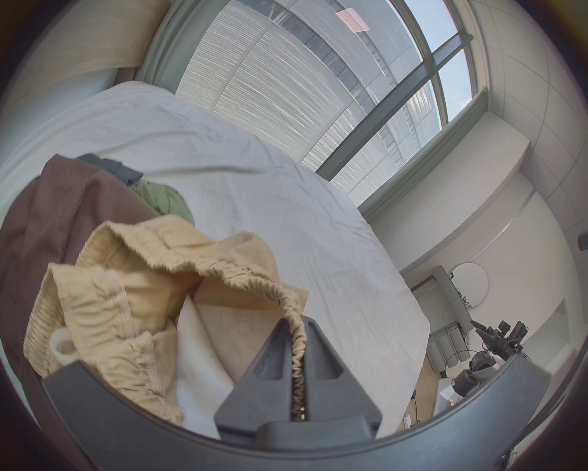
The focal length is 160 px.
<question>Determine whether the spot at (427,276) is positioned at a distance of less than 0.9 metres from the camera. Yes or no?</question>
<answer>no</answer>
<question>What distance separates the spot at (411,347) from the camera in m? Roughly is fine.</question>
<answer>approx. 0.46 metres</answer>
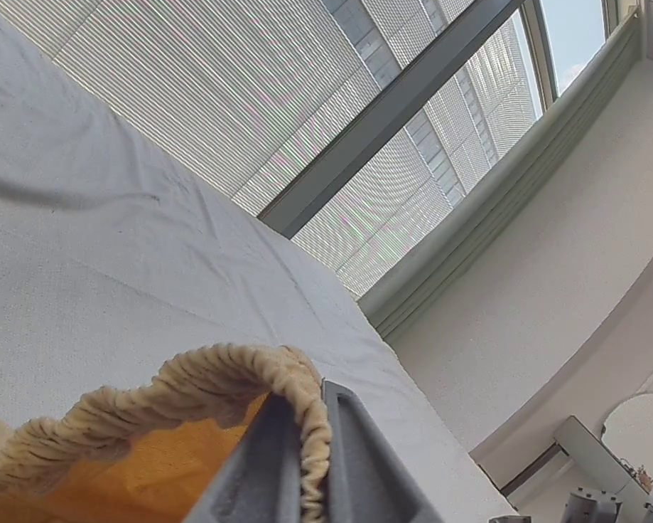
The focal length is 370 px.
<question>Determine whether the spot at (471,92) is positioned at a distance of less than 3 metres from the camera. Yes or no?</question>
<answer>yes</answer>
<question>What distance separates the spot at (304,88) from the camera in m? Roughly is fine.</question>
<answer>approx. 1.23 metres</answer>
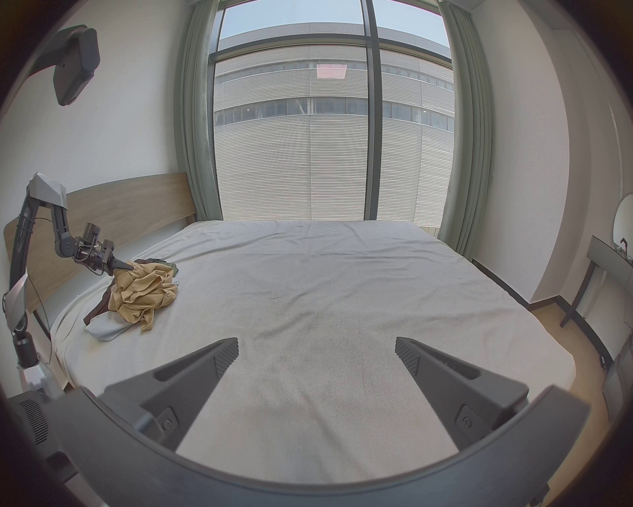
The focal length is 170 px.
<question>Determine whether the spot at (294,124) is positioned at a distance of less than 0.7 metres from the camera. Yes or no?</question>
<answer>no</answer>
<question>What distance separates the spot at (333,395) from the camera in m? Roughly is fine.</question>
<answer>approx. 0.25 metres</answer>
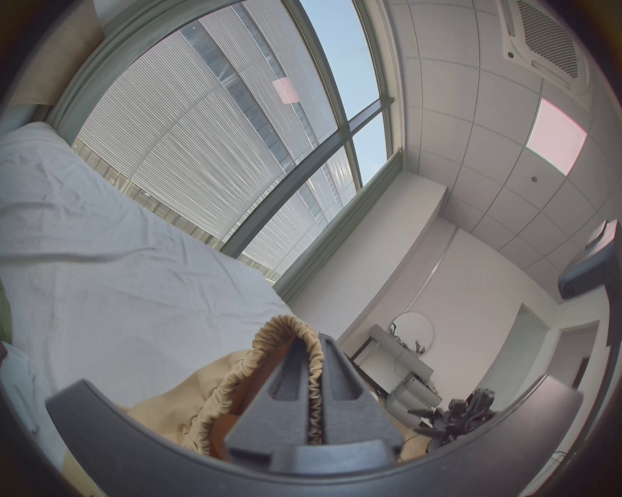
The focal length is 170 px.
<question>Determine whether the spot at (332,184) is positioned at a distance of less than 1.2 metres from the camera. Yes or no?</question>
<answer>no</answer>
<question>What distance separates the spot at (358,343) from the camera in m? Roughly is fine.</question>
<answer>approx. 2.29 metres</answer>
